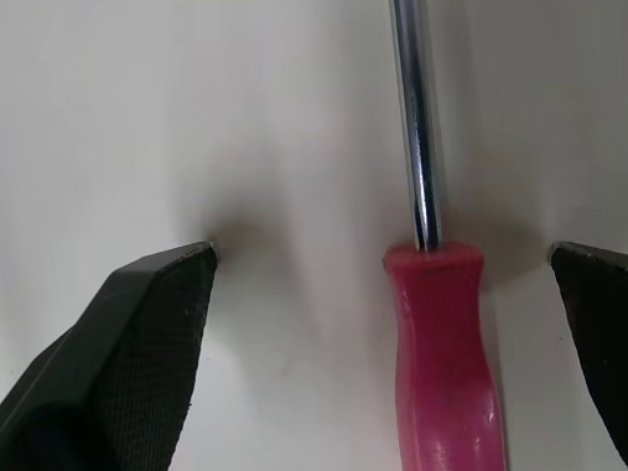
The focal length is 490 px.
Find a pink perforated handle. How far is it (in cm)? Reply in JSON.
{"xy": [447, 398], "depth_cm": 9.0}
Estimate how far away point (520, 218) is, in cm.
9.9
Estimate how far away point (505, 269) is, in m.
0.100
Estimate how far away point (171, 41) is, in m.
0.095
